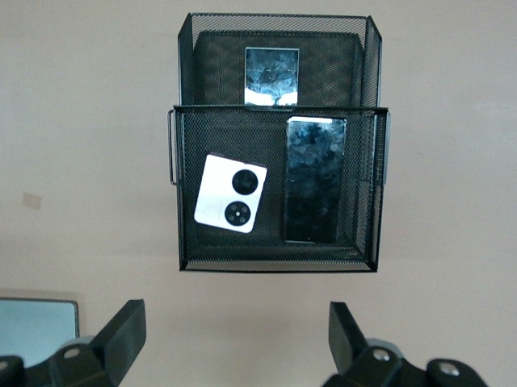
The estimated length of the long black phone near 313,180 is 15.7 centimeters.
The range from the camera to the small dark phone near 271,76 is 43.0 centimeters.
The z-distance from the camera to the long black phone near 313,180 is 38.4 centimeters.
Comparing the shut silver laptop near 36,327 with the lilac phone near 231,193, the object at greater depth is the shut silver laptop.
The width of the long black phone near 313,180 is 7.0 centimeters.
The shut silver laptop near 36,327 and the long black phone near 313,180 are 55.9 centimeters apart.
